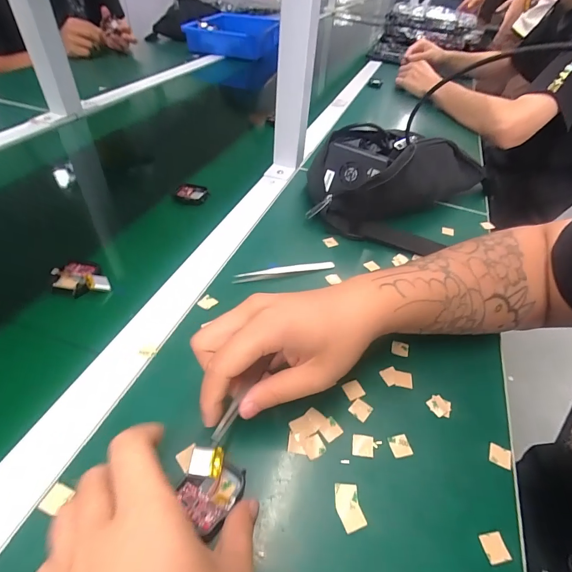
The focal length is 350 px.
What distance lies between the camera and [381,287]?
0.879ft

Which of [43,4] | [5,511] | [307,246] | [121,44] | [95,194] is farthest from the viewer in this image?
[121,44]

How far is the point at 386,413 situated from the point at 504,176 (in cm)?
91.2

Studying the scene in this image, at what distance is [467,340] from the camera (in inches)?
13.17

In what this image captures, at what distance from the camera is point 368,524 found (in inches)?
8.69

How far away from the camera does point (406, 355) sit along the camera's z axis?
1.056 feet

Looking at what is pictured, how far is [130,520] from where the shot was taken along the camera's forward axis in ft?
0.499

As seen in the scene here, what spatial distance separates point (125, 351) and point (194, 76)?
103.9cm

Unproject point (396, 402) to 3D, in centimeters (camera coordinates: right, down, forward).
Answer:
(9.2, 9.8, 28.6)

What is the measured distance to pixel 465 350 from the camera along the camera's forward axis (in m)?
0.332

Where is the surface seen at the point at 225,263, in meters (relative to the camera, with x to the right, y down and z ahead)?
(-0.066, -0.024, 0.387)

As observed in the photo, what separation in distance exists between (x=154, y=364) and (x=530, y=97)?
0.864m

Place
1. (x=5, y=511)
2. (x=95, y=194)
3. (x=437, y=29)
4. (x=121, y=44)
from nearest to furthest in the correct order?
1. (x=5, y=511)
2. (x=95, y=194)
3. (x=121, y=44)
4. (x=437, y=29)

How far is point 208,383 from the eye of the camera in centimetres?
21.4

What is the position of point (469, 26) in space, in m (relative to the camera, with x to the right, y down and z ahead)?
(0.642, -0.904, 1.250)

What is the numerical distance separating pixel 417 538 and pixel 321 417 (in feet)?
0.318

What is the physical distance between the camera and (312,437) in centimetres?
25.8

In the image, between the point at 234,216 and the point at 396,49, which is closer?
the point at 234,216

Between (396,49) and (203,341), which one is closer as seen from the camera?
(203,341)

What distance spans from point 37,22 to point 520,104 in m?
0.887

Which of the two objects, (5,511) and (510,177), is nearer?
(5,511)

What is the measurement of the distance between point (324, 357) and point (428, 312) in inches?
4.25

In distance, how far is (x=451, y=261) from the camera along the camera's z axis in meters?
0.310
